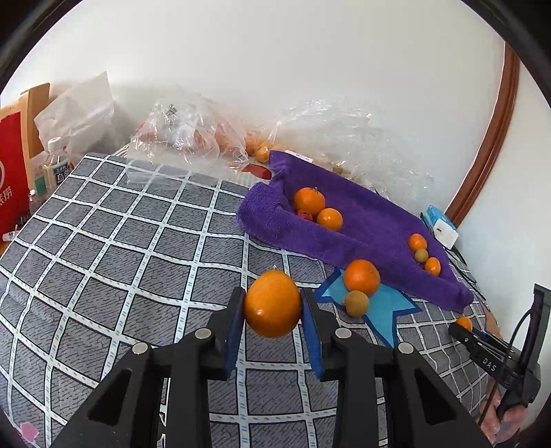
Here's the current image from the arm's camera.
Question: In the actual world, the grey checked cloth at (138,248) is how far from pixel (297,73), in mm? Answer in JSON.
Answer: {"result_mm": 454}

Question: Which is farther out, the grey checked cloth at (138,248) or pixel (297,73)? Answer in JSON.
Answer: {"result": "pixel (297,73)"}

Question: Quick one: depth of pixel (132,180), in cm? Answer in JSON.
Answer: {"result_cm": 20.5}

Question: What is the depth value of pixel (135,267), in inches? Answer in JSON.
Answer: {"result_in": 5.5}

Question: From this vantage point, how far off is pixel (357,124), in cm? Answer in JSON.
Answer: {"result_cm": 37.3}

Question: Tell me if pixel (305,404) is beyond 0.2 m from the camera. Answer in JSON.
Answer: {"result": false}

